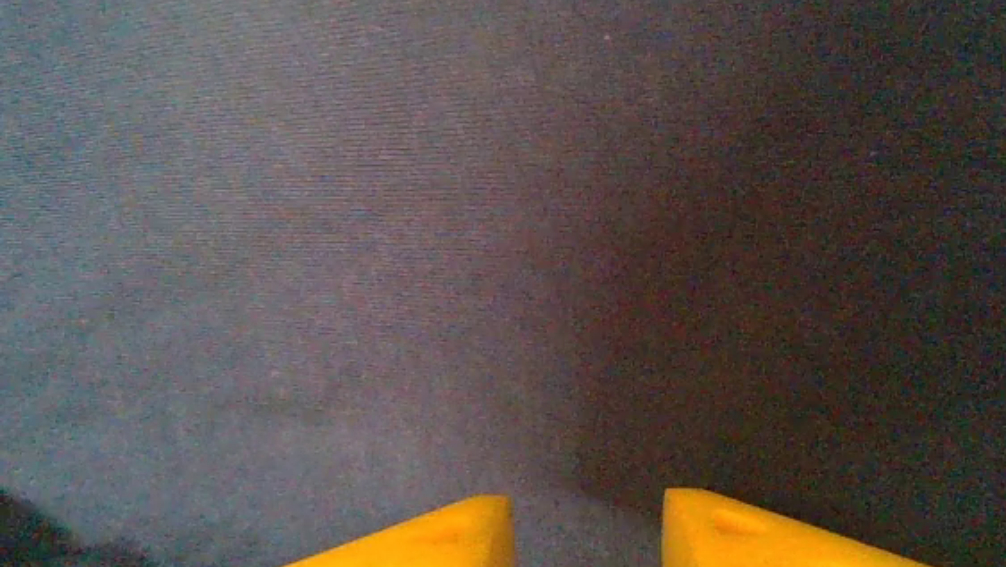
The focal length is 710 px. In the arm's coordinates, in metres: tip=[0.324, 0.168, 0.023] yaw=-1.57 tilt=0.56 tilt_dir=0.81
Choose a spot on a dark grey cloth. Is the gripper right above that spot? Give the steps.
Dark grey cloth: pixel (581, 172)
Going straight down, the gripper lands at: (621, 494)
Offset right in the picture ≈ -0.005 m
Offset up in the picture ≈ 0.047 m
Picture right, in the arm's axes = (cos(yaw), sin(yaw)) = (cos(-1.57), sin(-1.57)) = (0.001, -1.000)
Picture up, in the arm's axes = (-sin(yaw), cos(yaw)) = (1.000, 0.001)
Move = offset right · picture right + offset up · picture up = -0.005 · (0.001, -1.000) + 0.047 · (1.000, 0.001) = (0.047, 0.005) m
Goal = tip + move = (0.324, 0.168) + (0.047, 0.005) = (0.371, 0.173) m
Length of the move = √(0.047² + 0.005²) = 0.047 m
Lined up (within 0.02 m)? 0.047 ≥ 0.02, so no
